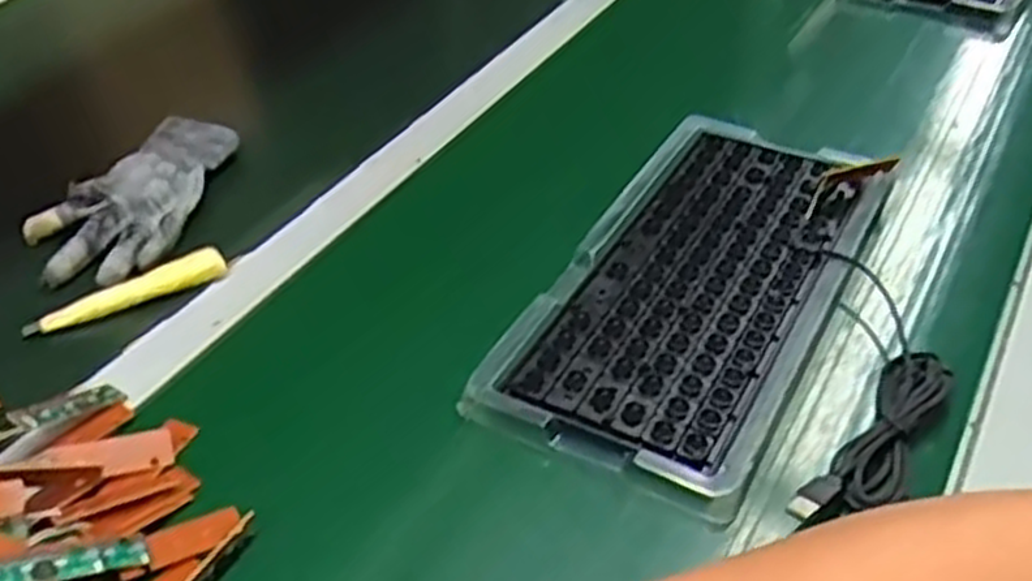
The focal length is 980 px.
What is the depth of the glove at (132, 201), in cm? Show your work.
Opposite edges: (41, 275), (240, 139)
True size ≈ 16.7 cm
Apparent size = sqrt((240 - 41)^2 + (275 - 139)^2) = 241 px
Depth = focal length * true size / apparent size = 980 * 16.7 / 241 = 67.9 cm
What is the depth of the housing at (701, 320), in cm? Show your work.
Opposite edges: (752, 130), (594, 462)
True size ≈ 22.7 cm
Apparent size = sqrt((752 - 594)^2 + (462 - 130)^2) = 368 px
Depth = focal length * true size / apparent size = 980 * 22.7 / 368 = 60.5 cm
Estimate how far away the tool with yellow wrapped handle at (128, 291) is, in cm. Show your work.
Opposite edges: (22, 328), (225, 259)
True size ≈ 13.3 cm
Apparent size = sqrt((225 - 22)^2 + (328 - 259)^2) = 214 px
Depth = focal length * true size / apparent size = 980 * 13.3 / 214 = 60.9 cm
